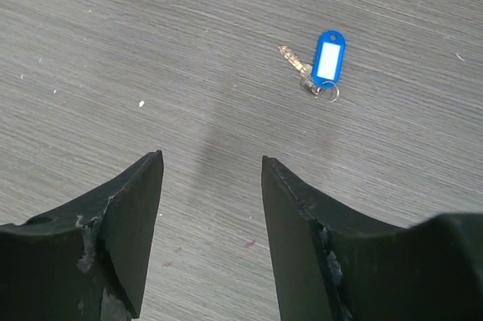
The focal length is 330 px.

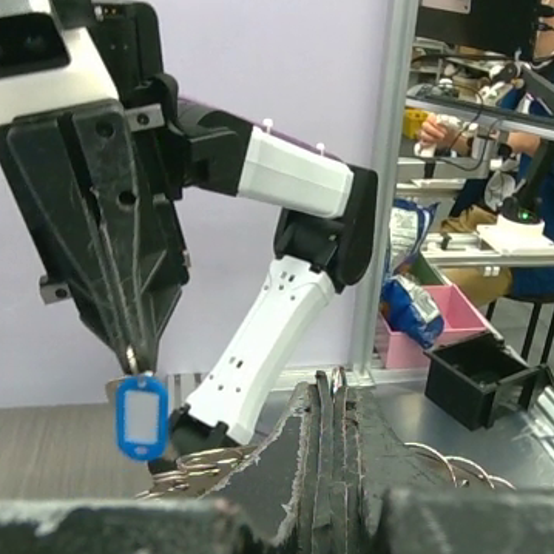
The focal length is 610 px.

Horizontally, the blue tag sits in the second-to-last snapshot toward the right.
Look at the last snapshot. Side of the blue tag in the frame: left.
